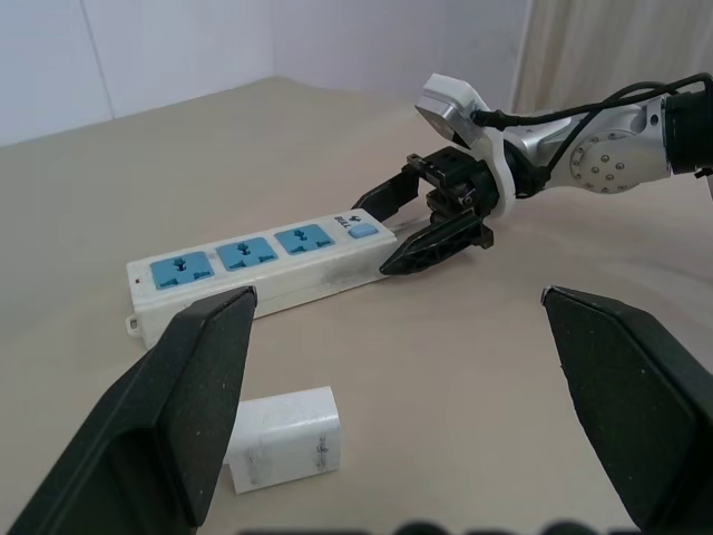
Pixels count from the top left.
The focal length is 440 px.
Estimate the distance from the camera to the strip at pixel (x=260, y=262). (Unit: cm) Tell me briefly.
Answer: 27.8 centimetres or so.
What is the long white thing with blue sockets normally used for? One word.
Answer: Power
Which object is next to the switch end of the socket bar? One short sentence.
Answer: The other robot arm's black gripper is next to it.
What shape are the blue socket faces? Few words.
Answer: Roughly rectangular
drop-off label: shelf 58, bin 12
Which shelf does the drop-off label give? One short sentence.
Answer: The label gives shelf 58.
